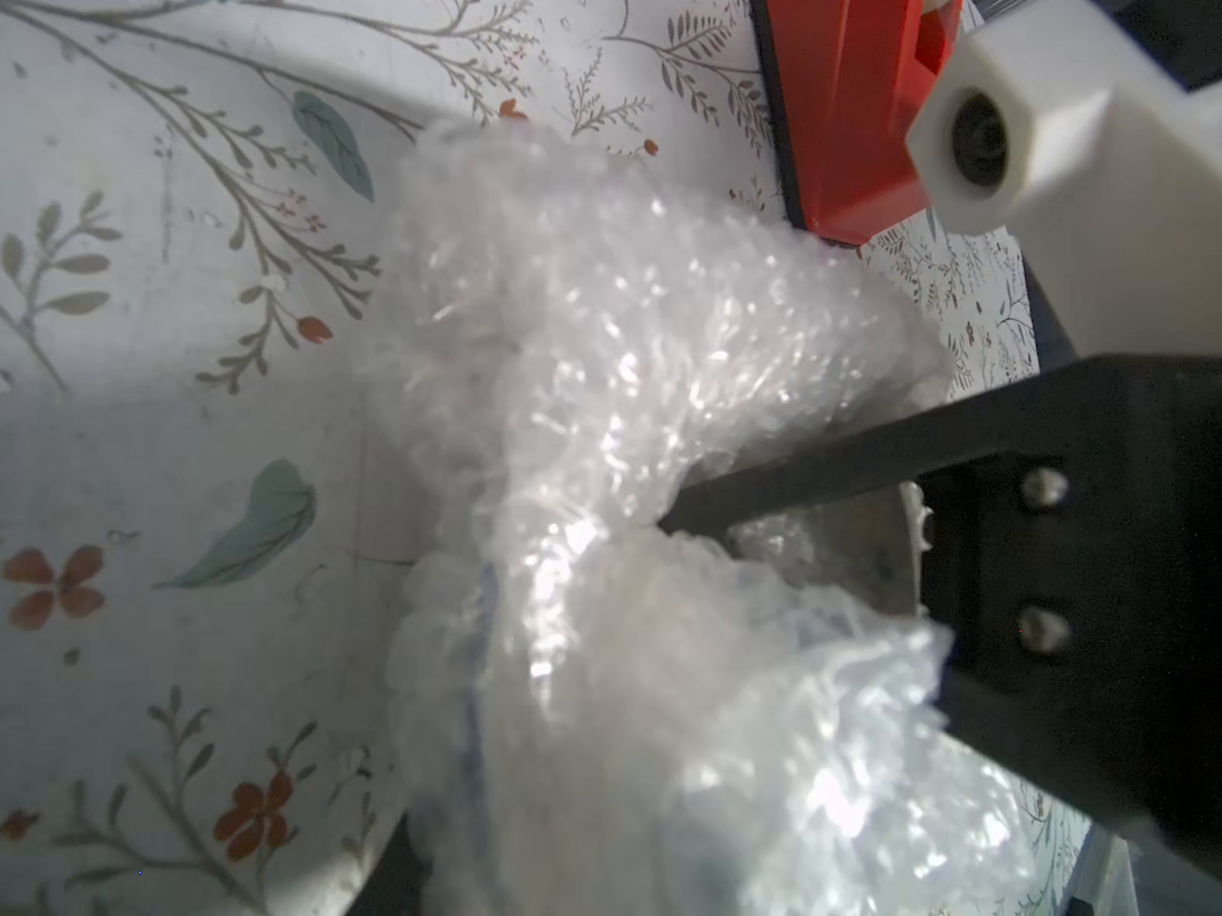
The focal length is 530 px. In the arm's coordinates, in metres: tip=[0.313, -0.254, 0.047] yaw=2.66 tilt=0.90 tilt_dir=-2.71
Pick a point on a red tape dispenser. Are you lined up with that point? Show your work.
Red tape dispenser: pixel (855, 55)
Where the gripper would land if lowered vertically: (464, 708)
Error right in the picture ~ 0.142 m
Error up in the picture ~ 0.215 m
Picture right, in the arm's axes = (cos(yaw), sin(yaw)) = (cos(2.66), sin(2.66)) = (-0.886, 0.463)
Picture up, in the arm's axes = (-sin(yaw), cos(yaw)) = (-0.463, -0.886)
Move = error right * picture right + error up * picture up = 0.142 * (-0.886, 0.463) + 0.215 * (-0.463, -0.886) = (-0.225, -0.125) m
New position = tip + move = (0.313, -0.254) + (-0.225, -0.125) = (0.088, -0.379) m
Distance to move = sqrt((-0.225)**2 + (-0.125)**2) = 0.257 m
Lined up (within 0.02 m)? 0.257 >= 0.02, so no
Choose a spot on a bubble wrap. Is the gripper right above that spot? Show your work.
Bubble wrap: pixel (667, 727)
Where the gripper would land if lowered vertically: (464, 708)
Error right in the picture ~ -0.006 m (measured in the arm's xy plane; from this camera angle, the point appears right of the landing spot)
Error up in the picture ~ 0.011 m (measured in the arm's xy plane; from this camera angle, the point appears below the landing spot)
Picture right, in the arm's axes = (cos(yaw), sin(yaw)) = (cos(2.66), sin(2.66)) = (-0.886, 0.463)
Picture up, in the arm's axes = (-sin(yaw), cos(yaw)) = (-0.463, -0.886)
Move = error right * picture right + error up * picture up = -0.006 * (-0.886, 0.463) + 0.011 * (-0.463, -0.886) = (0.000, -0.013) m
New position = tip + move = (0.313, -0.254) + (0.000, -0.013) = (0.313, -0.267) m
Distance to move = sqrt(0.000**2 + (-0.013)**2) = 0.013 m
Lined up (within 0.02 m)? 0.013 < 0.02, so yes
